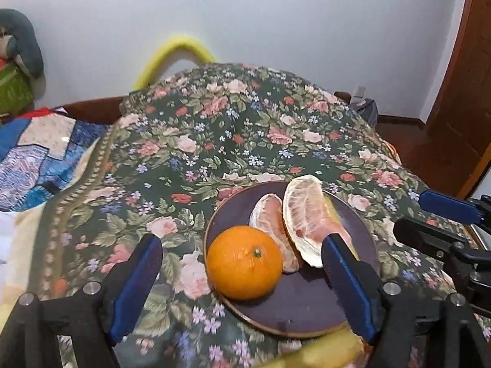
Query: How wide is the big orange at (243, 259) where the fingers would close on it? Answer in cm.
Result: 6.5
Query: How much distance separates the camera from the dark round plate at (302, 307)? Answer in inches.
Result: 8.5
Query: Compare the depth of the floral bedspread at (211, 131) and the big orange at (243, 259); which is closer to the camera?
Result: big orange
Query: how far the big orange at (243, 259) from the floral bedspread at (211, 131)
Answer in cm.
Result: 31.7
